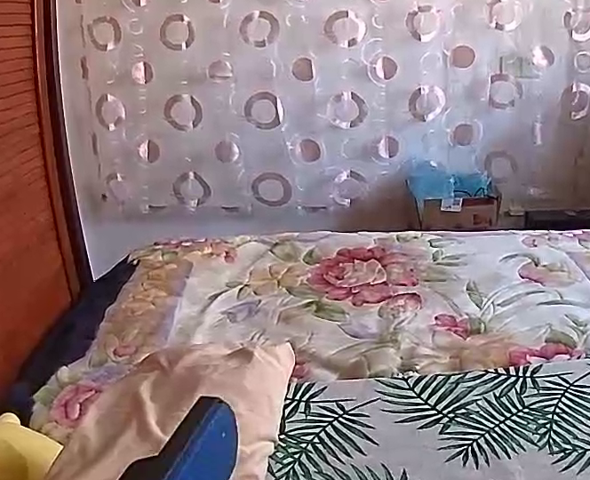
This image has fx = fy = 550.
1. Say which is nearer to the lens: the curtain at 342,42 or the spot at 69,308.
the spot at 69,308
